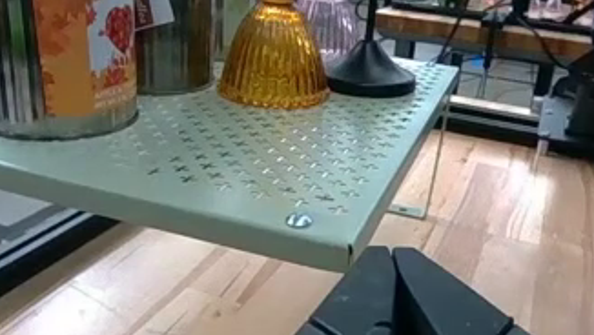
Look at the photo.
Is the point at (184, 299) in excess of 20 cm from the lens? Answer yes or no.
Yes
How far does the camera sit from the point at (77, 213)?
45.8 cm
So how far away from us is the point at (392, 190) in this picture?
25.2 cm
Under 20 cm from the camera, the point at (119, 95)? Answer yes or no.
No
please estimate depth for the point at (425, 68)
43.6 cm
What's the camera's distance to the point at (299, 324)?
36.9 cm
